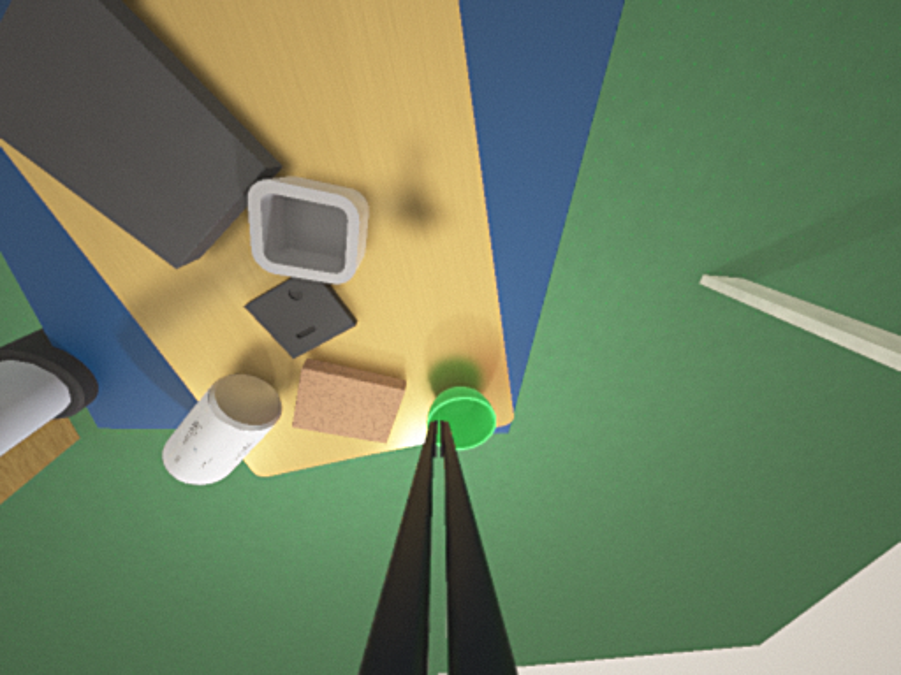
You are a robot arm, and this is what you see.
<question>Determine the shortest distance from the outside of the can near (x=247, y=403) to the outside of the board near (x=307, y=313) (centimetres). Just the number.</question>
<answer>5</answer>
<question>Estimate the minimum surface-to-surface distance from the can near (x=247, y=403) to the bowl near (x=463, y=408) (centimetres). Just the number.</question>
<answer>16</answer>
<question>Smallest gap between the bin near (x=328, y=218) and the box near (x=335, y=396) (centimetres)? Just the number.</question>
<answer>12</answer>
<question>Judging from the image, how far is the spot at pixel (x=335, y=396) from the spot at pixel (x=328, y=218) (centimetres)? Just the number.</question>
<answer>19</answer>
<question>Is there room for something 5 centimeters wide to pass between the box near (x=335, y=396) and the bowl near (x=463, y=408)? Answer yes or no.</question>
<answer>No.</answer>
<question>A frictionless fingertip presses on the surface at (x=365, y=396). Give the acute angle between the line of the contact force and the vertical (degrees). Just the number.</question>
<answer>0</answer>
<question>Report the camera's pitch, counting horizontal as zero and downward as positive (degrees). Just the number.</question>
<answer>60</answer>
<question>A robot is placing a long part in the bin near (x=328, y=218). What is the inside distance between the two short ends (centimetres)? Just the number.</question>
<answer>6</answer>
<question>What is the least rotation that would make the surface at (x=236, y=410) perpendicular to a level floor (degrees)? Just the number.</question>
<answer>1</answer>
